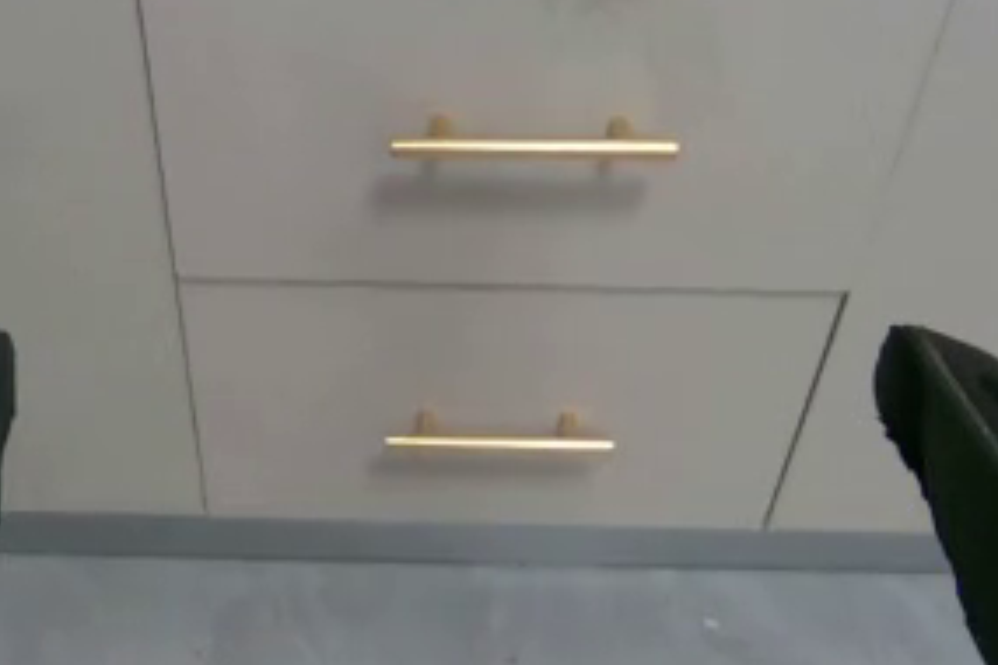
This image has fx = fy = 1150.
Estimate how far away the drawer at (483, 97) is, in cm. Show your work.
Real span ~ 41.2 cm
Edge pixels: (155, 91), (908, 106)
Span in the image = sqrt((908 - 155)**2 + (106 - 91)**2) = 753 px
Depth = focal length * real span / span in the image = 1150 * 41.2 / 753 = 62.9 cm
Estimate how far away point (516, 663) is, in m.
0.807
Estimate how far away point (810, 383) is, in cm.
77.5
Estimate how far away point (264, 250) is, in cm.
69.9
